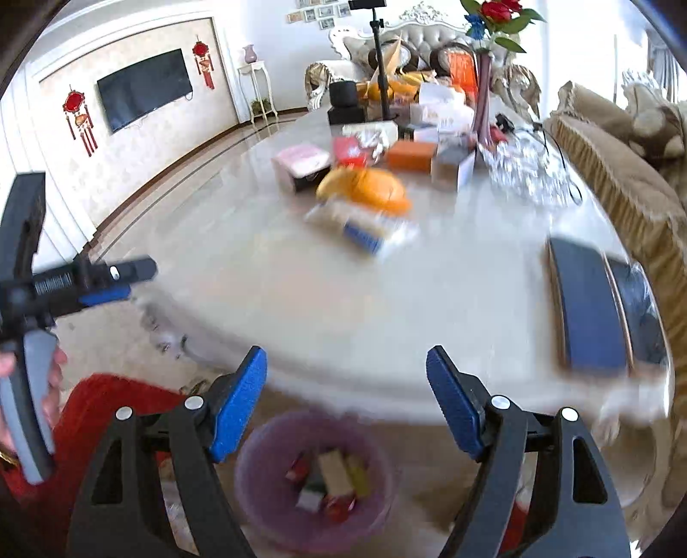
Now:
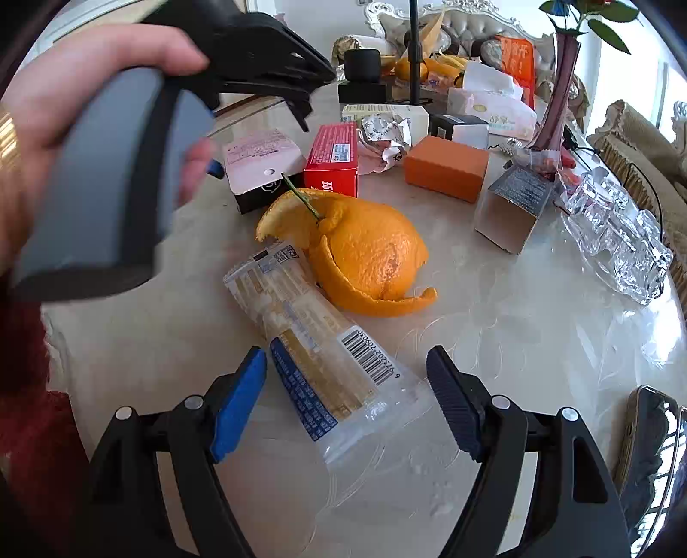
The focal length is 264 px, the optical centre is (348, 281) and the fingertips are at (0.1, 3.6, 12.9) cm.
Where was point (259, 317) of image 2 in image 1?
[334, 222]
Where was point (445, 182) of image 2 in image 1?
[412, 163]
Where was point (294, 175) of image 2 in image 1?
[328, 166]
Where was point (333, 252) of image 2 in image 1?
[364, 187]
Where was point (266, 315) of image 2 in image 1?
[339, 219]
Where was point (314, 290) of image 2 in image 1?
[358, 206]
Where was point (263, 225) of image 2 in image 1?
[320, 188]
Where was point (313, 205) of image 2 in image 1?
[349, 173]
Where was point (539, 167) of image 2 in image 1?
[466, 144]
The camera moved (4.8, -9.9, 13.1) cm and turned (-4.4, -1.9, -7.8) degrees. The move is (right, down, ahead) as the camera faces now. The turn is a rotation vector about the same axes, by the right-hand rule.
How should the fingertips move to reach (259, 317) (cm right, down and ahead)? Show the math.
Match in image 1: (334, 222)
Lens distortion: small
With the camera's turn undone = (334, 222) rotated by (4.4, 1.9, 7.8) degrees = (352, 200)
Disparity in y = 200 - 317 = -117 px
Pixels from centre = 200 - 281 = -81 px
Depth = (focal length * move down - pixels from centre * move ahead) / disparity = (264 * (-9.9) - (-81) * 13.1) / (-117) = (-2613.6 - (-1061.1)) / (-117) = -1552.5 / (-117) = 13.3 cm
Right of the camera ~ -4.7 cm
Down from the camera ~ 1.9 cm
Offset = (right, down, depth) - fingertips = (-4.7, 1.9, 13.3) - (0.1, 3.6, 12.9) = (-4.8, -1.7, 0.4) cm
Between the fingers? maybe
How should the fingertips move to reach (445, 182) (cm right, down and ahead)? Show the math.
Match in image 1: (412, 163)
Lens distortion: too large to triangulate
Depth by eye ~ 20.2 cm
Right of the camera ~ 8.2 cm
Down from the camera ~ -8.4 cm
Offset = (right, down, depth) - fingertips = (8.2, -8.4, 20.2) - (0.1, 3.6, 12.9) = (8.1, -12.0, 7.3) cm
Between the fingers? no
